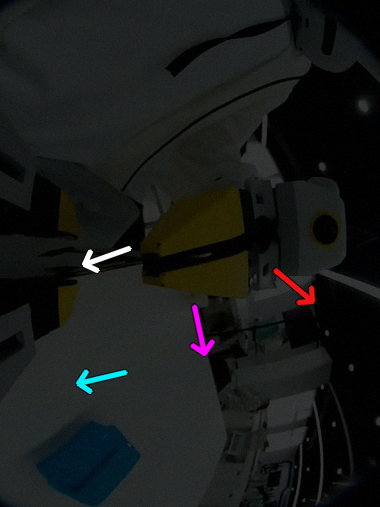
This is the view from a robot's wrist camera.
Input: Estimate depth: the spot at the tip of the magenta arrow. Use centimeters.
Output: About 72.7 centimetres
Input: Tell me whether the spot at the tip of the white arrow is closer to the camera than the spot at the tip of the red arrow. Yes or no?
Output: Yes
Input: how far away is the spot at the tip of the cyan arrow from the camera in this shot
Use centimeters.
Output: About 20.7 centimetres
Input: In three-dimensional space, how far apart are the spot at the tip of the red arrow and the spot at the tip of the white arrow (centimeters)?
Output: About 500.0 centimetres
